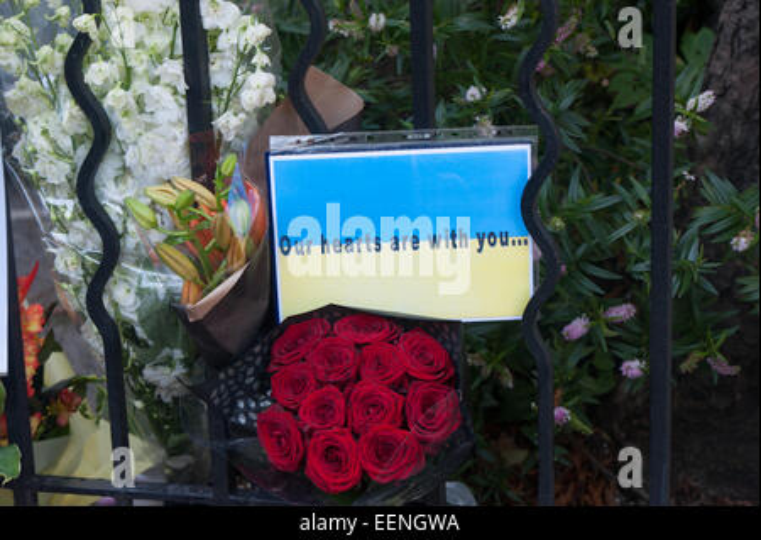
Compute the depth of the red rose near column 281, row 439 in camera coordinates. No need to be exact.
around 1.4 m
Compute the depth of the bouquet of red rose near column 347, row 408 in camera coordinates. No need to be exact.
around 1.4 m
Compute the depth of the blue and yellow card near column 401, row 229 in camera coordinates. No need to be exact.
around 1.4 m
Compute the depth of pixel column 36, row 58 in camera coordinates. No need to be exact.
around 1.5 m
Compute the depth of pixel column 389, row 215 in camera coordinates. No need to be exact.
around 1.4 m
